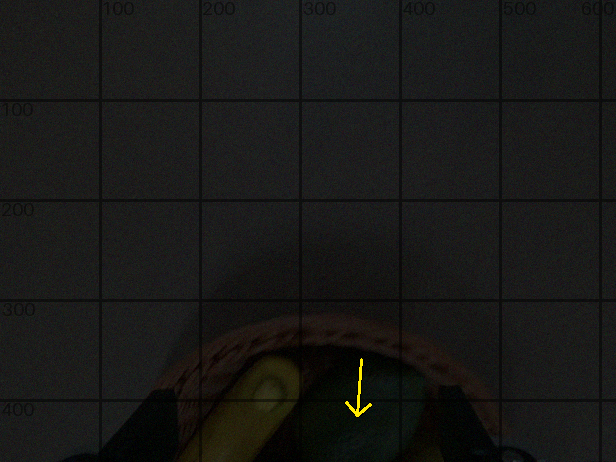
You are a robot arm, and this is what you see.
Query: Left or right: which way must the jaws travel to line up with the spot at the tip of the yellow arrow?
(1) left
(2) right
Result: 2
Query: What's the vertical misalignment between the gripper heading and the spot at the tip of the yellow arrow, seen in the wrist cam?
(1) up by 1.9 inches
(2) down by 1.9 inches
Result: 2
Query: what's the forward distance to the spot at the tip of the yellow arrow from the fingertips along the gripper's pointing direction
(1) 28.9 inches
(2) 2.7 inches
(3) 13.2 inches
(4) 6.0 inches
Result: 2
